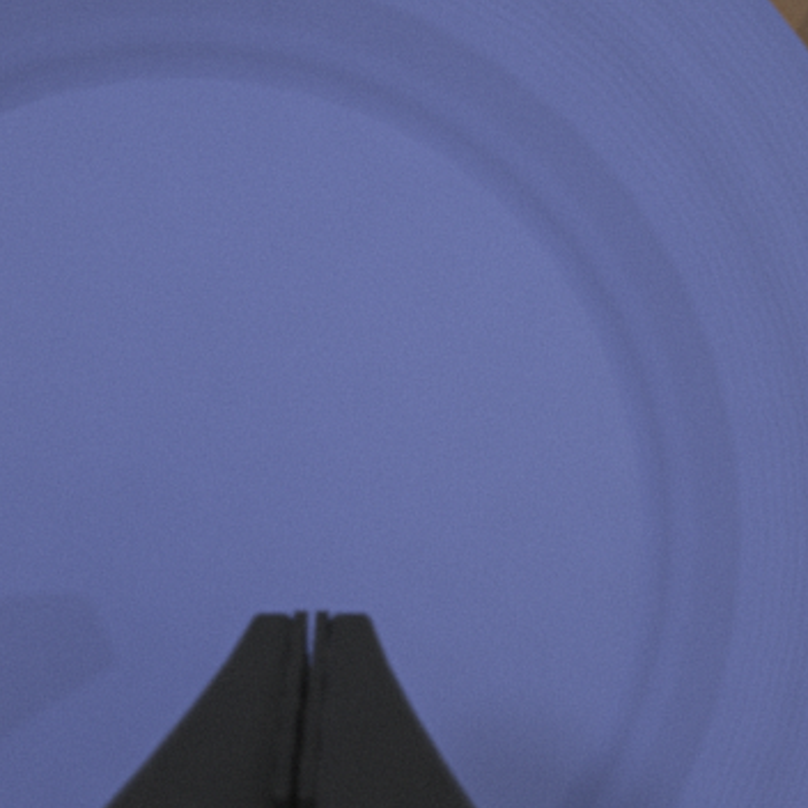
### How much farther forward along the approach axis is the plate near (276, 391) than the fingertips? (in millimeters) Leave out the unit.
40

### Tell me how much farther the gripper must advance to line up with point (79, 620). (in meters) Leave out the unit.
0.021

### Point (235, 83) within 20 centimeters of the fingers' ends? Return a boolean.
True

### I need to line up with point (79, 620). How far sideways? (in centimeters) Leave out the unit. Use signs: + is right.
-3.4

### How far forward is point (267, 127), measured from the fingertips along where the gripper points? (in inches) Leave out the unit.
2.1

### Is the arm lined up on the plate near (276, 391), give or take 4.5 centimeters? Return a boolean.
True

